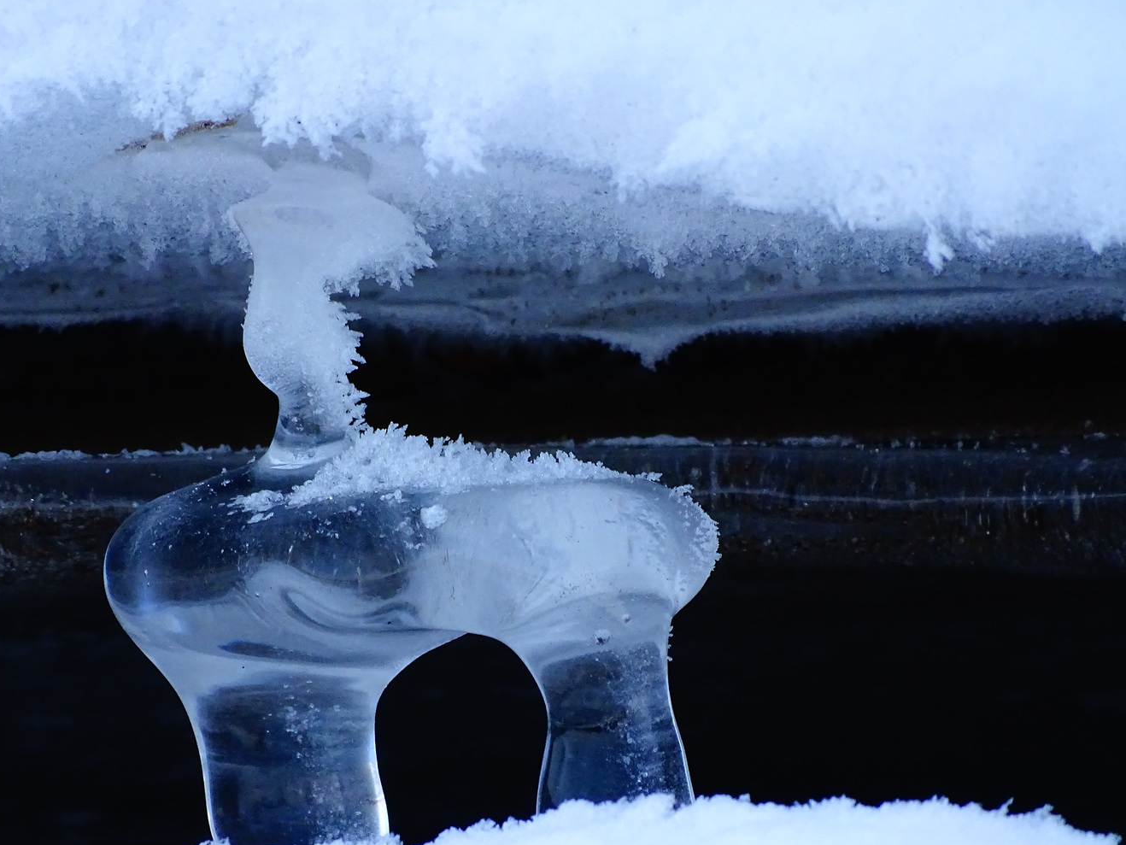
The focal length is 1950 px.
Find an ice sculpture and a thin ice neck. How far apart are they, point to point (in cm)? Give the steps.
Ice sculpture: at (389, 566), depth ≈ 54.5 cm
Thin ice neck: at (302, 310), depth ≈ 56.4 cm
Gap across the image ≈ 7.8 cm
Depth gap = 56.4 − 54.5 = 1.9 cm
Straight-line distance = √(gap across the image² + depth gap²) = √(7.8² + 1.9²) = 8.0 cm
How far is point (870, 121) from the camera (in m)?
0.537
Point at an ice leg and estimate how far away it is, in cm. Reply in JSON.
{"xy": [610, 717], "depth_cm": 56.6}
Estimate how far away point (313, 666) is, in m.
0.569
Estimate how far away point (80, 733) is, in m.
0.800
